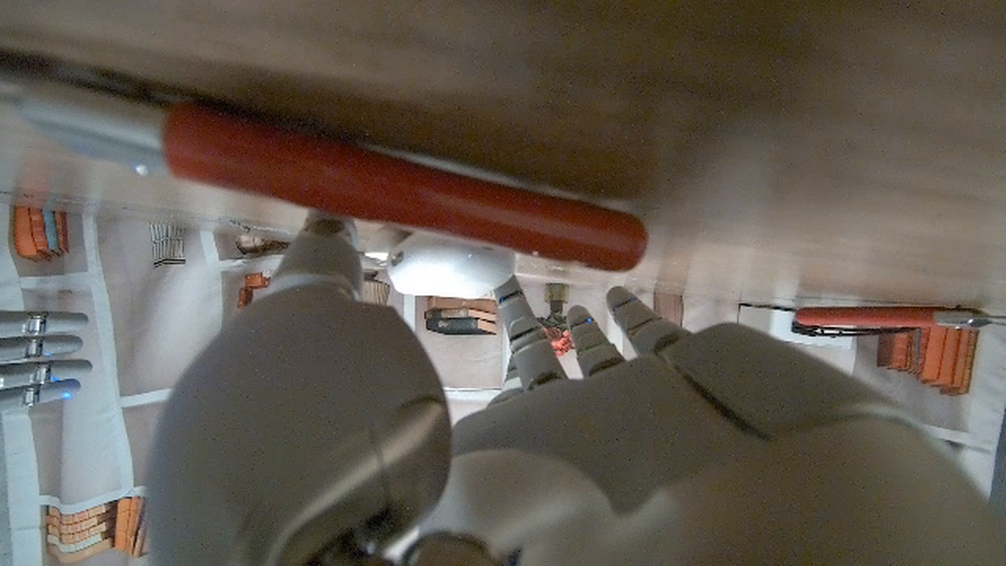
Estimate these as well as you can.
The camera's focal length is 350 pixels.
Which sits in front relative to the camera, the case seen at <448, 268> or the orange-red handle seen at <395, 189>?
the orange-red handle
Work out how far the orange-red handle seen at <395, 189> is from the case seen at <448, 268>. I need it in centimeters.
approx. 8.2 centimeters
